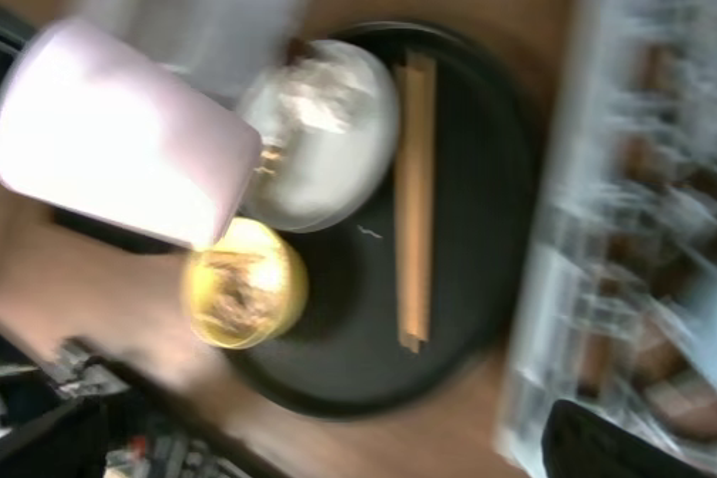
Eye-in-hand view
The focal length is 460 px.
If you kept only the pixel columns with index below width / 2, would the part of the dishwasher rack at (670, 118) still be visible?
Answer:
no
Sliding the small yellow bowl at (249, 239) straight sideways out of the frame, which way is the longer trip, right or left?
Answer:
right
